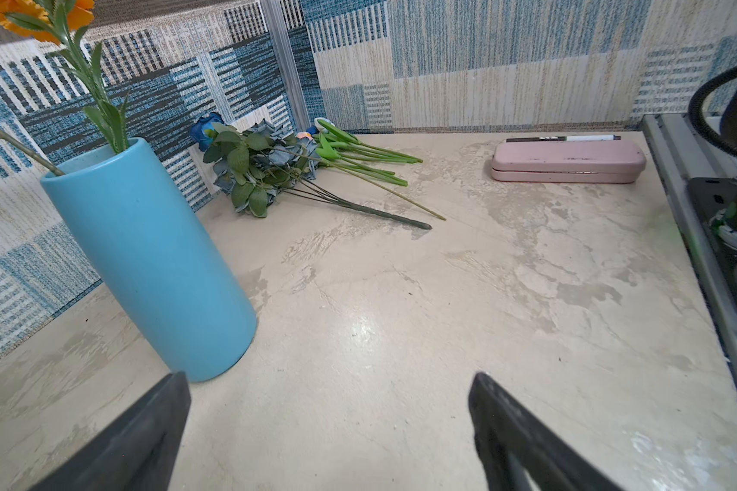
Using clock directions with 12 straight ahead, is the pink case near (x=550, y=161) nearer 9 o'clock or 3 o'clock for someone in front of the camera facing it?
1) 9 o'clock 2) 3 o'clock
Answer: 1
If this photo were rotated 180 degrees, would the pink case near (x=550, y=161) end up left of centre?
1) yes 2) no
Answer: 1
Is a small rightward camera yaw a good way to centre the blue vase near (x=138, y=233)?
1) yes 2) no
Answer: 2
